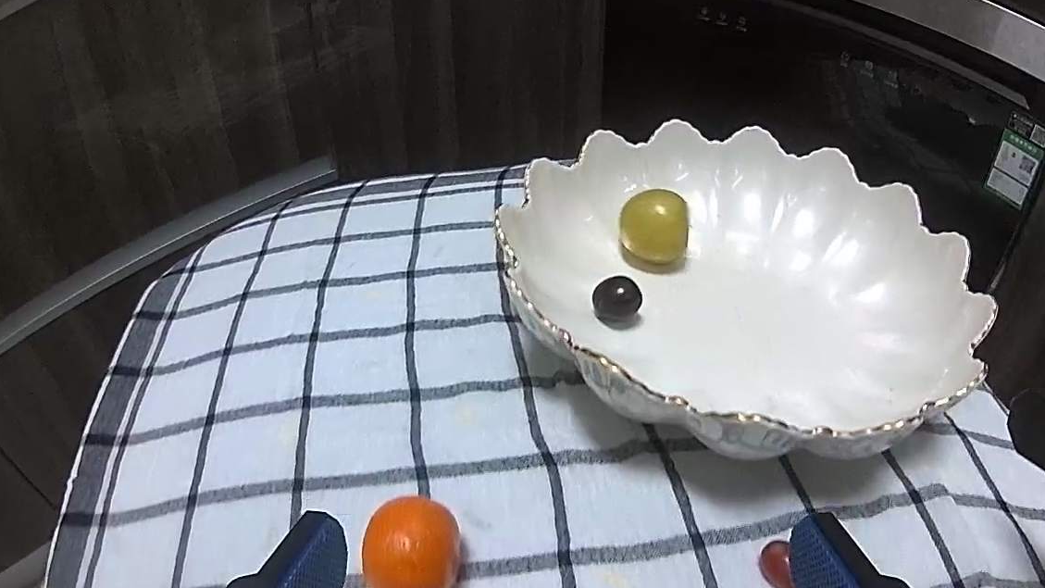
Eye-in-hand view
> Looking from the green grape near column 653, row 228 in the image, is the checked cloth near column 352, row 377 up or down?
down
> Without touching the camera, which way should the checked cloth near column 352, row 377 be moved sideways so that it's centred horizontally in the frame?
right
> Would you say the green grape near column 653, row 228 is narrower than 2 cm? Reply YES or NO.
NO
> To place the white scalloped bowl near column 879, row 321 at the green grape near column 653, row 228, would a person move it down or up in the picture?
up
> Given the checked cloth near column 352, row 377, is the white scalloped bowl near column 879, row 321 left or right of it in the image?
right
